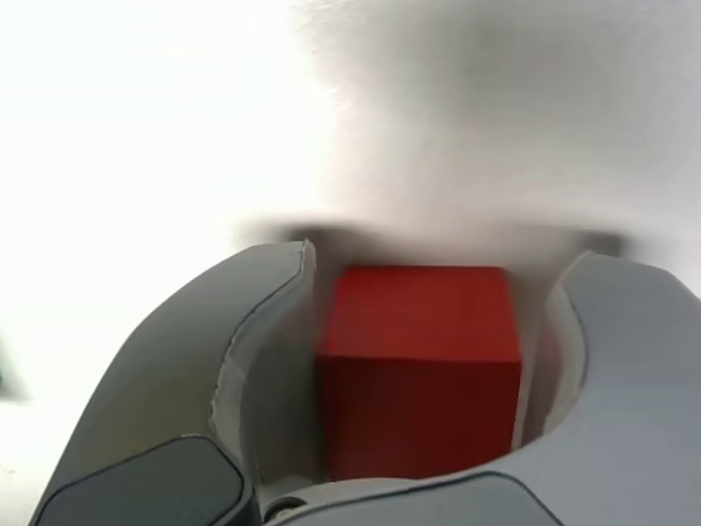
Q: From where the camera is, is the spot at pixel (172, 80) the more distant one compared to the spot at pixel (115, 326)? (yes/no)
A: No
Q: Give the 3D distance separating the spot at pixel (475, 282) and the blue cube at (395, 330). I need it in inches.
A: This photo doesn't show any blue cube.
Q: Which has the lower depth value, the red cube or the spot at pixel (110, 318)?
A: I'd say the red cube.
